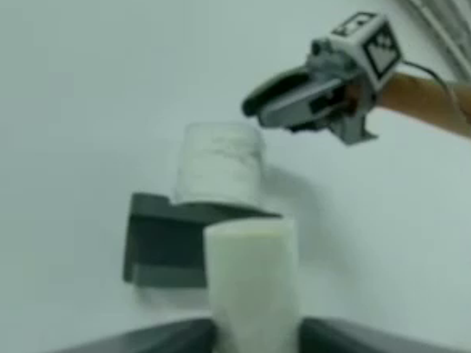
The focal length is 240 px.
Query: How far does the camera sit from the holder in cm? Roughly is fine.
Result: approximately 29 cm
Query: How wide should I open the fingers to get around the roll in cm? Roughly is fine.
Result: approximately 9 cm
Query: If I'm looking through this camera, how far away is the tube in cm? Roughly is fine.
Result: approximately 9 cm
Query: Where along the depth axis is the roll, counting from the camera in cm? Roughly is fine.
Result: approximately 24 cm
